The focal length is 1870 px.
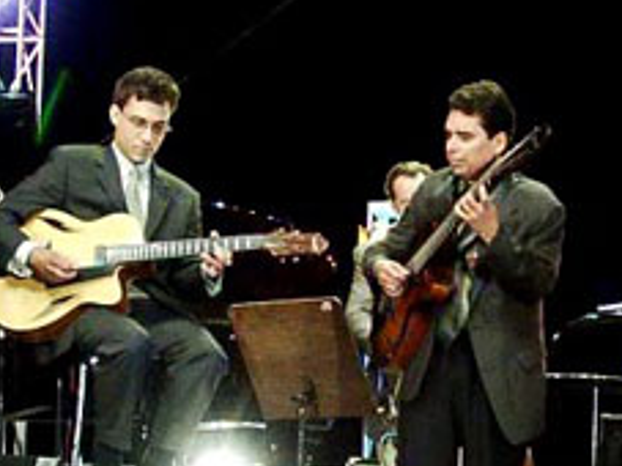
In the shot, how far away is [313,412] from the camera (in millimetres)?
6601

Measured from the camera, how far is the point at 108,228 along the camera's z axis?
21.7 ft

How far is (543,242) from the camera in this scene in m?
5.91

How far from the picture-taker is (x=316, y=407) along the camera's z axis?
6585mm

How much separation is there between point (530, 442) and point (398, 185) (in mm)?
2998

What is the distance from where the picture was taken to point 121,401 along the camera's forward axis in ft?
21.1

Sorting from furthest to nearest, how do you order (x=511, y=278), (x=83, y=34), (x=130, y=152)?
(x=83, y=34)
(x=130, y=152)
(x=511, y=278)

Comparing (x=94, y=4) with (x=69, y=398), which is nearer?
(x=69, y=398)

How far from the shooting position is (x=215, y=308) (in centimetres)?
759

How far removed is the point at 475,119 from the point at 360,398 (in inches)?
45.8

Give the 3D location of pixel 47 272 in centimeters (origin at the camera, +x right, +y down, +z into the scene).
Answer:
(-90, 14, 651)

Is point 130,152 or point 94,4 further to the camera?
point 94,4

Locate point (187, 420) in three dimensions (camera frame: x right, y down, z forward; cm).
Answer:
(-43, 66, 659)

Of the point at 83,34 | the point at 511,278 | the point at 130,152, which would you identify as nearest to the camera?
the point at 511,278

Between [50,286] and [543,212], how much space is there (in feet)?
5.78

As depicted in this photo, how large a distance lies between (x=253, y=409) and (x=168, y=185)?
1.65 meters

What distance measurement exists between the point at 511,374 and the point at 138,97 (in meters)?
1.82

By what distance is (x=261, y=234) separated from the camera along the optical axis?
696cm

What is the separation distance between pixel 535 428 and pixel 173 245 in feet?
4.94

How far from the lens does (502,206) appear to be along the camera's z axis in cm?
595

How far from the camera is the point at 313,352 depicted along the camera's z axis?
6539 millimetres

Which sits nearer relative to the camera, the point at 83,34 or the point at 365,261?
the point at 365,261

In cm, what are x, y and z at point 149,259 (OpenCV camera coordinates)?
(-56, 9, 656)
